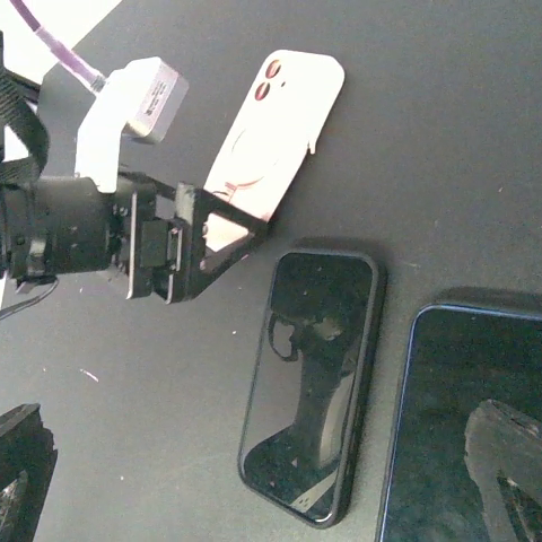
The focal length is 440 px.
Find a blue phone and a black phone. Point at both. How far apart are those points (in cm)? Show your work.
Blue phone: at (489, 361), depth ≈ 18.9 cm
Black phone: at (311, 384), depth ≈ 24.9 cm
Difference across the image ≈ 7.3 cm
Depth difference = 24.9 - 18.9 = 6.0 cm
Straight-line distance = √(difference across the image² + depth difference²) = √(7.3² + 6.0²) = 9.4 cm
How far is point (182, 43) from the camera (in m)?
0.446
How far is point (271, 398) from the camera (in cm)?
26.7
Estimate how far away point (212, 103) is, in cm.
38.9
